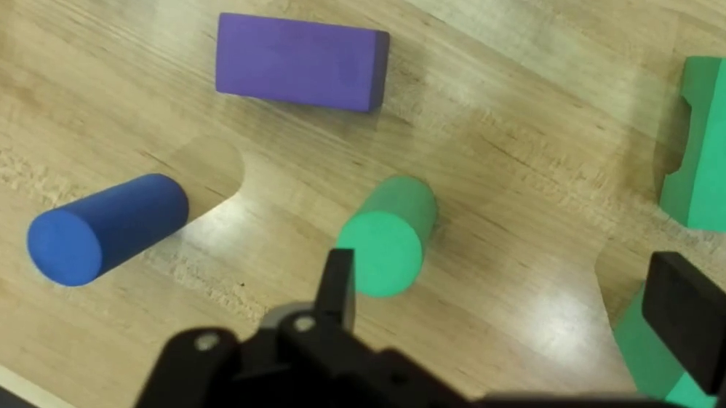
From the viewpoint of this photo, the spot at (608, 239) is 0.277m away.
The photo places the spot at (39, 180) at a depth of 0.348m.
The distance between the lens and the spot at (208, 235) is 0.332m.
The spot at (246, 344) is at a depth of 0.116m.
